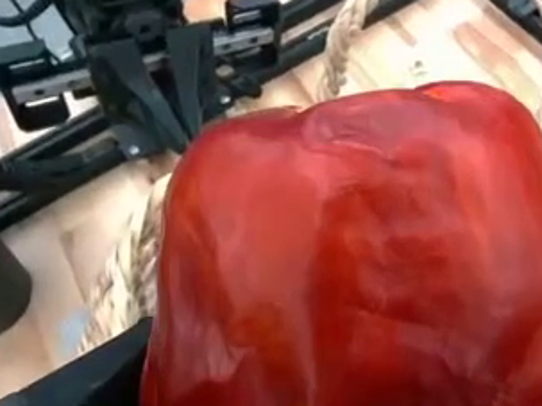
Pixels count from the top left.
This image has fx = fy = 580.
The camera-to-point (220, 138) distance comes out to 8.4 cm.
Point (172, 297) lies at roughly 8.0 cm from the camera.
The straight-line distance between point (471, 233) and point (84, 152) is 58.4 cm.
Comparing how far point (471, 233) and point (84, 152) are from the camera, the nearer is point (471, 233).
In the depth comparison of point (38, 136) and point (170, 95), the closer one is point (170, 95).
